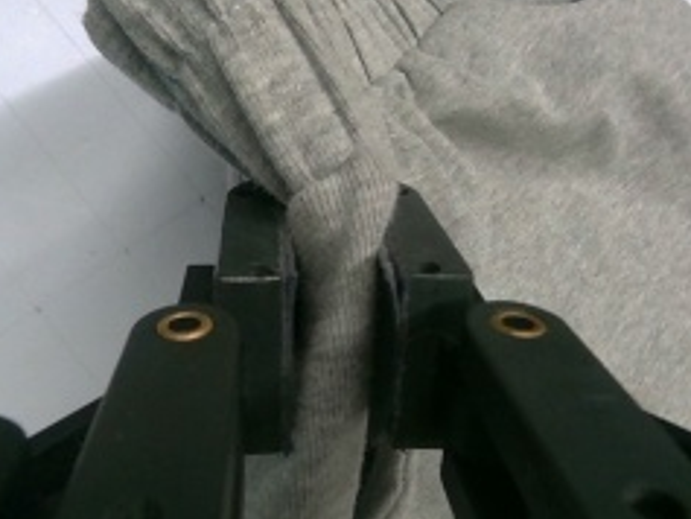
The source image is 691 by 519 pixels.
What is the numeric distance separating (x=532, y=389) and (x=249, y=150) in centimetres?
5.7

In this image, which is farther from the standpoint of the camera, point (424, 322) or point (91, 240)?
point (91, 240)

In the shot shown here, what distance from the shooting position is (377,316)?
3.85 inches

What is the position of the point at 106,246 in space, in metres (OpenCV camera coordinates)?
(-0.070, -0.004, 0.180)

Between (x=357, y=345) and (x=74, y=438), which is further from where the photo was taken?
(x=357, y=345)

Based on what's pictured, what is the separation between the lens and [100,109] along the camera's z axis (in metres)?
0.19

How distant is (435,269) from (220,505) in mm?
49

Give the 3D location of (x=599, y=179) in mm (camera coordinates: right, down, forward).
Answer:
(91, -29, 240)

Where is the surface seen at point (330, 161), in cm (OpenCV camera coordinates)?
(-0.3, -1.5, 10.1)

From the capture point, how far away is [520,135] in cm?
22.4

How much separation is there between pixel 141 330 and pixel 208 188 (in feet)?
0.42

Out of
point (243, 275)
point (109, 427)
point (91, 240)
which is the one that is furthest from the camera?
point (91, 240)

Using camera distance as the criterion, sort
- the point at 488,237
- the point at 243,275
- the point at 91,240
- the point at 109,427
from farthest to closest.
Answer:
the point at 488,237
the point at 91,240
the point at 243,275
the point at 109,427

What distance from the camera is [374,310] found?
3.90 inches

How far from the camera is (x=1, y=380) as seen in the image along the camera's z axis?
157mm

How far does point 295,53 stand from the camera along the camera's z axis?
0.332 feet

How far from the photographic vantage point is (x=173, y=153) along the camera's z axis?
19.8 cm

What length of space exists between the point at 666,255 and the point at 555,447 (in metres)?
0.20

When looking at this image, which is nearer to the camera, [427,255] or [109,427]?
[109,427]

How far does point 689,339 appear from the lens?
0.23 meters

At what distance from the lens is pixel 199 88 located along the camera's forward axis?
0.10 meters

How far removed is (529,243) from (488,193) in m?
0.02
